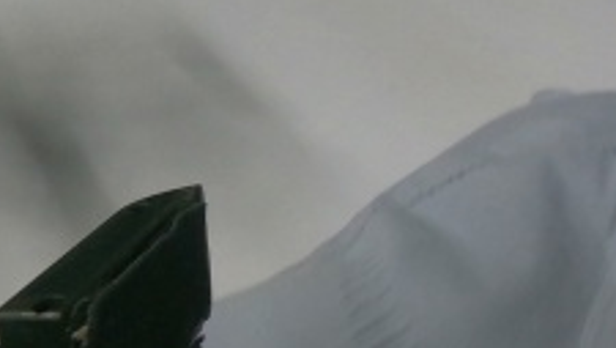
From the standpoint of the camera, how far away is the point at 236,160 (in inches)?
12.39

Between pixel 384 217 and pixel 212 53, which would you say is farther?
pixel 212 53

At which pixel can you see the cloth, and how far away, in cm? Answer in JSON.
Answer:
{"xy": [499, 321], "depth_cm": 16.2}

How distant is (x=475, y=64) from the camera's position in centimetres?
33.9

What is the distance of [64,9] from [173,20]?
9.2 centimetres

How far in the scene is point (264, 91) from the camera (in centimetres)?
35.3

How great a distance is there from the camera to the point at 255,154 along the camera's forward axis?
31.5 cm

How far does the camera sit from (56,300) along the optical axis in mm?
67

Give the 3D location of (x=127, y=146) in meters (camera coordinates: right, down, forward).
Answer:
(-0.095, -0.015, 0.338)

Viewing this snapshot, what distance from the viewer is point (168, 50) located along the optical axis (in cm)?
40.1

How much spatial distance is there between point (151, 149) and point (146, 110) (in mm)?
35

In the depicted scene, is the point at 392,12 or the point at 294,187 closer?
the point at 294,187

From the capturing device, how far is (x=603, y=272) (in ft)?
0.568

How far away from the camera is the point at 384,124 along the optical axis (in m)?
0.315

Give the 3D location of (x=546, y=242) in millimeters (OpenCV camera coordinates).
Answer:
(74, 21, 178)

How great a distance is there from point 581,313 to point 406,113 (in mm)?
172

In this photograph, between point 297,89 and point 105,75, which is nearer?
point 297,89

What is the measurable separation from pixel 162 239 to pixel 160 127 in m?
0.273
